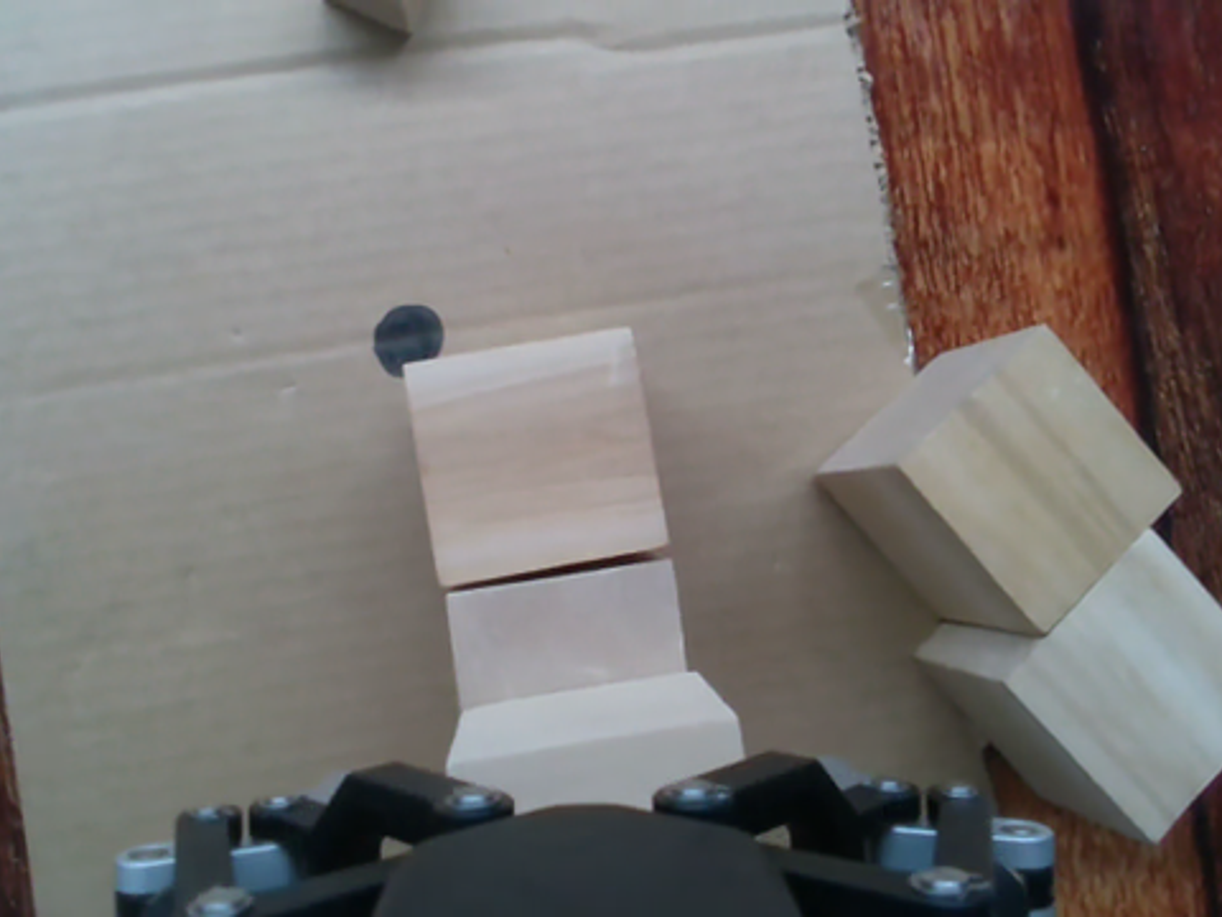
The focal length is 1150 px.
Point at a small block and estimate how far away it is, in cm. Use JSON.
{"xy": [1118, 704], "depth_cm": 30.6}
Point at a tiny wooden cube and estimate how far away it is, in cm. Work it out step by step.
Pixel: (999, 482)
Opposite edges: (905, 573), (1101, 395)
Apparent span = √((1101 - 905)² + (573 - 395)²) = 265 px
Actual span ≈ 7.6 cm
Depth = focal length × actual span / apparent span = 1150 × 7.6 / 265 = 33.0 cm
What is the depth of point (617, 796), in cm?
23.5
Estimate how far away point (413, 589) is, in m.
0.351
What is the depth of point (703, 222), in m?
0.363
